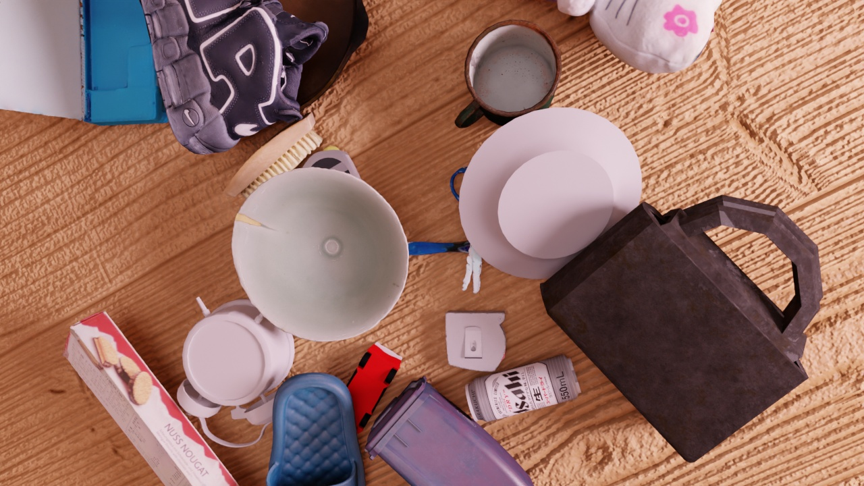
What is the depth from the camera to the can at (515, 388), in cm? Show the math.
Opposite edges: (467, 403), (576, 374)
Actual size parallel to the image plane ≈ 11.0 cm
Size in the image = √((576 - 467)² + (403 - 374)²) = 113 px
Focal length ≈ 620 px
Distance from the camera = focal length · actual size / size in the image = 620 · 11.0 / 113 = 60.4 cm
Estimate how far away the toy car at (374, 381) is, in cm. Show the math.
Opposite edges: (401, 356), (357, 432)
Actual size parallel to the image plane ≈ 9.1 cm
Size in the image = √((401 - 357)² + (432 - 356)²) = 88 px
Distance from the camera = focal length · actual size / size in the image = 620 · 9.1 / 88 = 64.1 cm
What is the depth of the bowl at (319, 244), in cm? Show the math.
Opposite edges: (232, 254), (409, 254)
Actual size parallel to the image plane ≈ 17.7 cm
Size in the image = 409 - 232 = 177 px
Distance from the camera = focal length · actual size / size in the image = 620 · 17.7 / 177 = 62.0 cm
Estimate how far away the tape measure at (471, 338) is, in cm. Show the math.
Opposite edges: (445, 341), (506, 341)
Actual size parallel to the image plane ≈ 6.1 cm
Size in the image = 506 - 445 = 61 px
Distance from the camera = focal length · actual size / size in the image = 620 · 6.1 / 61 = 62.0 cm
